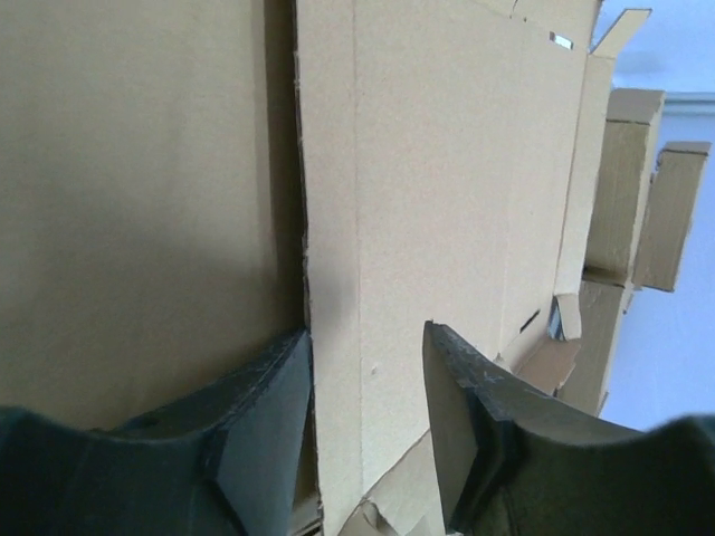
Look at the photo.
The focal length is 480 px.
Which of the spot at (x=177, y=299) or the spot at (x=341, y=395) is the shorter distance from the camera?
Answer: spot at (x=177, y=299)
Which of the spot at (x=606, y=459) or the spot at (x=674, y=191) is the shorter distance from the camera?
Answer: spot at (x=606, y=459)
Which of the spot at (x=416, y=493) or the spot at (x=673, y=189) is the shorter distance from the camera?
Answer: spot at (x=416, y=493)
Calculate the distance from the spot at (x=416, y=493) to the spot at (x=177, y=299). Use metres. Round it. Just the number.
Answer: 0.17
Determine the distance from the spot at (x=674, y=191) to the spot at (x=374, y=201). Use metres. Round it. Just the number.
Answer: 0.58
